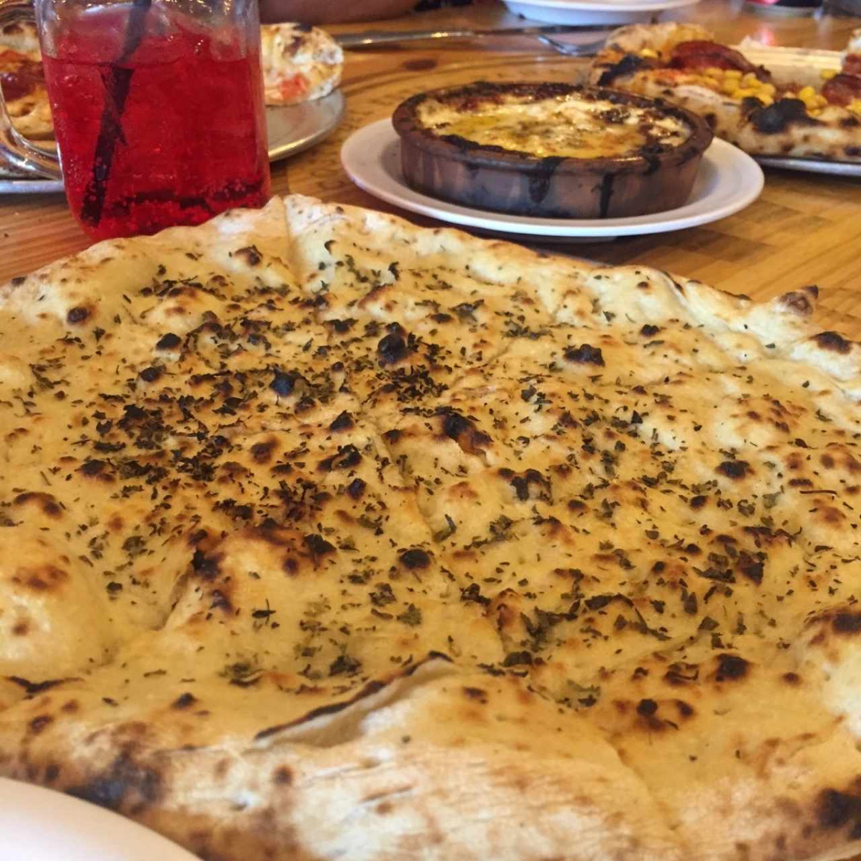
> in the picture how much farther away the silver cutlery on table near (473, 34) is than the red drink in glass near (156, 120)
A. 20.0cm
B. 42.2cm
B.
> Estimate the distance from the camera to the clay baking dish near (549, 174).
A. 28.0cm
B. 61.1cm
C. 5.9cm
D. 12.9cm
B.
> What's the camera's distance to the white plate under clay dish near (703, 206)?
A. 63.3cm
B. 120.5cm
A.
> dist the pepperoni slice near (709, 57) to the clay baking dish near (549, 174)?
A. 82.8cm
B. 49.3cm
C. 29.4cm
C.
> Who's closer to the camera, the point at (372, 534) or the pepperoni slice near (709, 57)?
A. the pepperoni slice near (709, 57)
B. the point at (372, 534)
B.
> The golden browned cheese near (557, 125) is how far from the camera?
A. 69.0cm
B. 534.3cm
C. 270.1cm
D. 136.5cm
A.
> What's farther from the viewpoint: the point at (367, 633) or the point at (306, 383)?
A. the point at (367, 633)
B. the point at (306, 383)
B.
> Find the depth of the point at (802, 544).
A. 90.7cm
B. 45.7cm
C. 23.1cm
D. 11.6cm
B.
